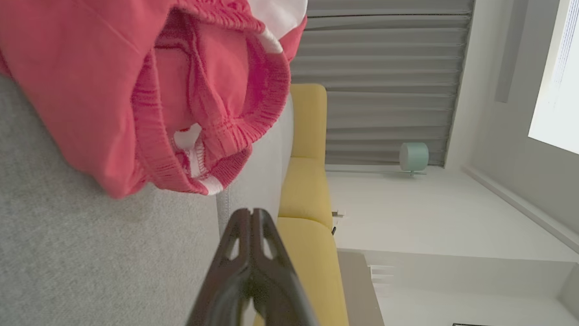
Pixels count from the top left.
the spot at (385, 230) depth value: 237 cm
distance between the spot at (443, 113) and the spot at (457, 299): 227 cm
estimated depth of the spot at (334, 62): 360 cm
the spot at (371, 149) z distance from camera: 388 cm
